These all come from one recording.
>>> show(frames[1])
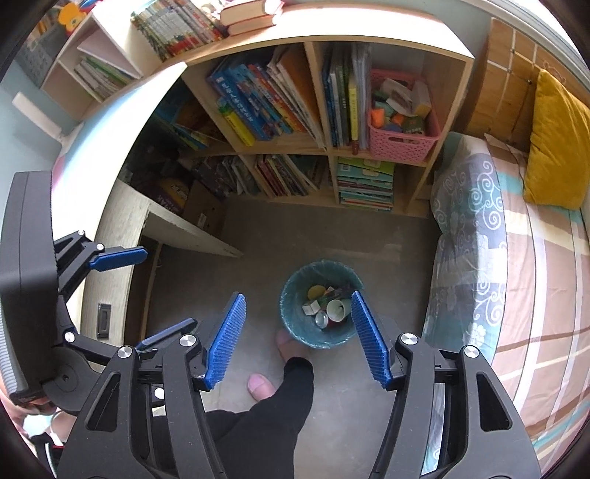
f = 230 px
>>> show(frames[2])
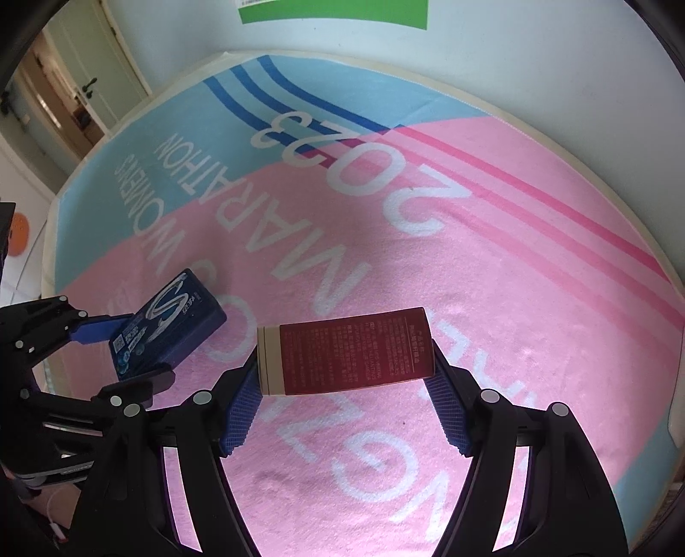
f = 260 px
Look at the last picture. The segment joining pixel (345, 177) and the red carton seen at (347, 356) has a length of 16 centimeters.
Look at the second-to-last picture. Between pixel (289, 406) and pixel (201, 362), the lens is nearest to pixel (201, 362).
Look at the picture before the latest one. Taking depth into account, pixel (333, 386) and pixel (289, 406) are 39 centimeters apart.
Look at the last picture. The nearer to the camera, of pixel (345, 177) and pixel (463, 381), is pixel (463, 381).
